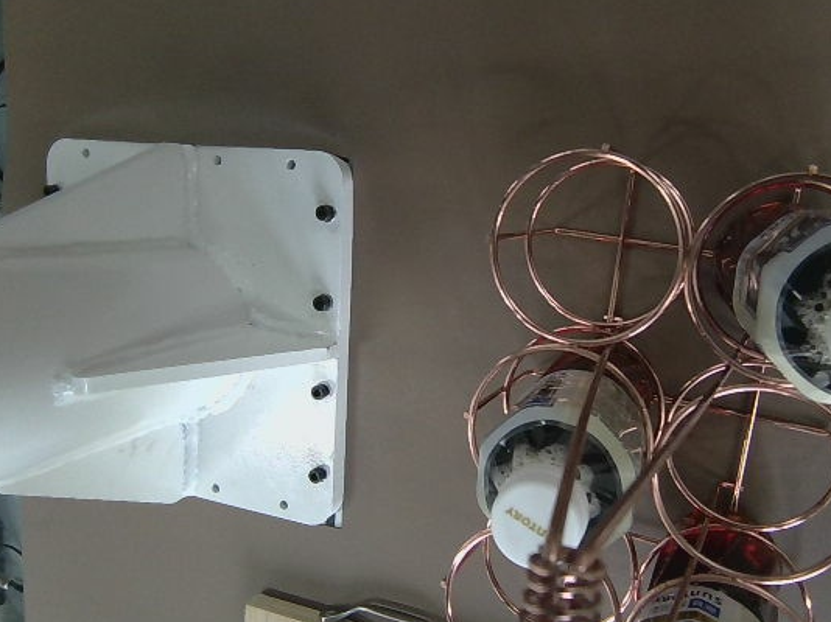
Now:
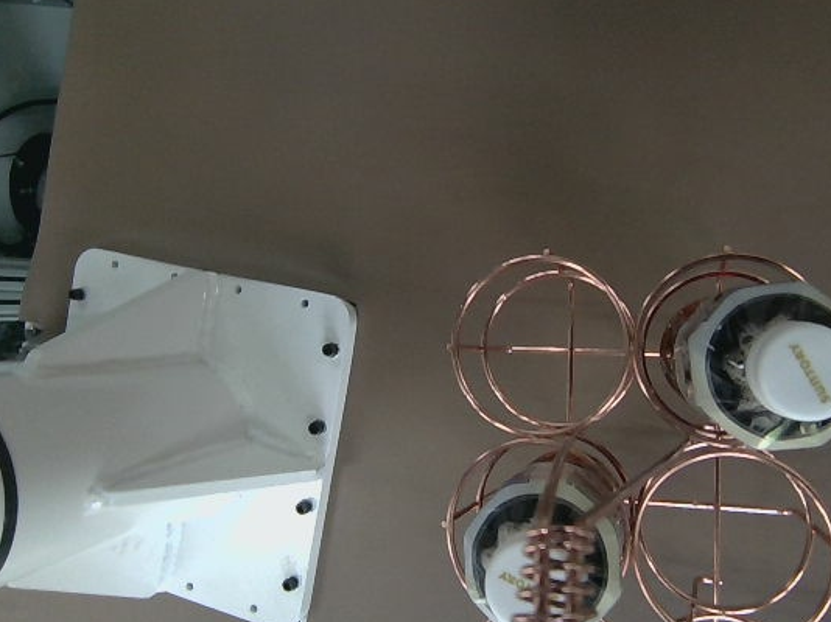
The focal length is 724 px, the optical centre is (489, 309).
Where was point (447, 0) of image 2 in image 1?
out of view
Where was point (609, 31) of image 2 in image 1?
out of view
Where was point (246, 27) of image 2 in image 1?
out of view
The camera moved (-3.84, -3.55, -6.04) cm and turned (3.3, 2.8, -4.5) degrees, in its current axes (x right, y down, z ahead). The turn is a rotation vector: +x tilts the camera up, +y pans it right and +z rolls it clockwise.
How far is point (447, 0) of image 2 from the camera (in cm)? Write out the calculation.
Same point in image 1: out of view, so can't triangulate
Depth ≈ 51.7 cm
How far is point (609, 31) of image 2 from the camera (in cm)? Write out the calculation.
Same point in image 1: out of view, so can't triangulate
Depth ≈ 48.5 cm
